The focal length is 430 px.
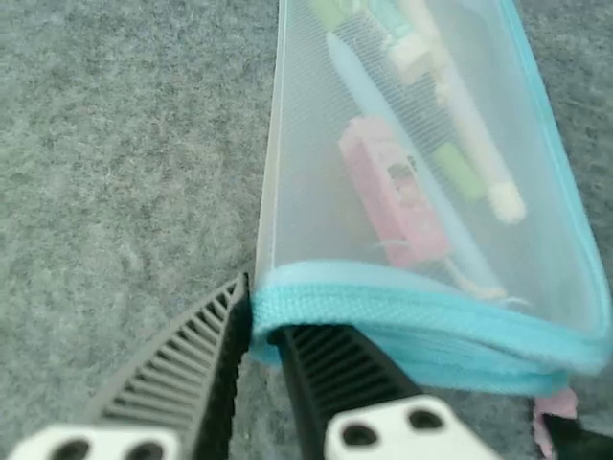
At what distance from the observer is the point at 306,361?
9.1 centimetres

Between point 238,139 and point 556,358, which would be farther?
point 238,139

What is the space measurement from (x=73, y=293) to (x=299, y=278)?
0.097 m

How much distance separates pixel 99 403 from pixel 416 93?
0.159m

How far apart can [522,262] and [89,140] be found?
17.2cm

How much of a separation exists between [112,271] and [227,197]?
0.166ft

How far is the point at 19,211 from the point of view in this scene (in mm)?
161

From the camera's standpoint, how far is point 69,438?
70 mm

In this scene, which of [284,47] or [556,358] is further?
[284,47]

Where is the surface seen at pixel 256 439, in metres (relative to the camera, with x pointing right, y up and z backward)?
(-0.015, -0.075, -0.153)

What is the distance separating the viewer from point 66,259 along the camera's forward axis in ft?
0.523

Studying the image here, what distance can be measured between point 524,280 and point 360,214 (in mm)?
63

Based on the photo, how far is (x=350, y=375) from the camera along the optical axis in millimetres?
85

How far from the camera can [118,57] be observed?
0.189 m

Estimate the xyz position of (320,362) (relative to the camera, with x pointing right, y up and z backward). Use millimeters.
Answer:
(4, -28, -90)

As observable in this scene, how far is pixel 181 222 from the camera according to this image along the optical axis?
167 mm

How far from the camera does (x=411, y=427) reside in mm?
72

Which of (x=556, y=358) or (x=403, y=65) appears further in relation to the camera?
(x=403, y=65)

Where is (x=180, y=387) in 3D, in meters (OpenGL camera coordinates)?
(-0.023, -0.031, -0.084)

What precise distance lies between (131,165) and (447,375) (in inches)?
5.42

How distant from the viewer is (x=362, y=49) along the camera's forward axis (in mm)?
191
